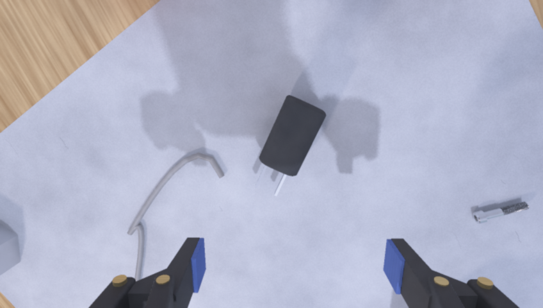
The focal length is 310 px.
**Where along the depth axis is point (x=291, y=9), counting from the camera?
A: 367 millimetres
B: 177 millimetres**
B

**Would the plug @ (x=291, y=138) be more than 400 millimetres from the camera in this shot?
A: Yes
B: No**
B

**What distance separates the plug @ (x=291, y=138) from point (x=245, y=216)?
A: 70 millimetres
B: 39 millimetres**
A

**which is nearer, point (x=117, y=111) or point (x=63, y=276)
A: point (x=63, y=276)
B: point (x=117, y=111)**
B

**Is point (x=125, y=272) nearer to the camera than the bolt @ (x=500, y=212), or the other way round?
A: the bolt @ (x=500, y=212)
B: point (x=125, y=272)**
A

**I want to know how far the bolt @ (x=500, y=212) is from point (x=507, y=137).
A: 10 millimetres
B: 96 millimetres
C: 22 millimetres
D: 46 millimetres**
D

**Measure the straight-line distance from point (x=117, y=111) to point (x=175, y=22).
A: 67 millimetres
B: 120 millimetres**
A

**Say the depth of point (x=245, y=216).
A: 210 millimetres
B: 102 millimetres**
A

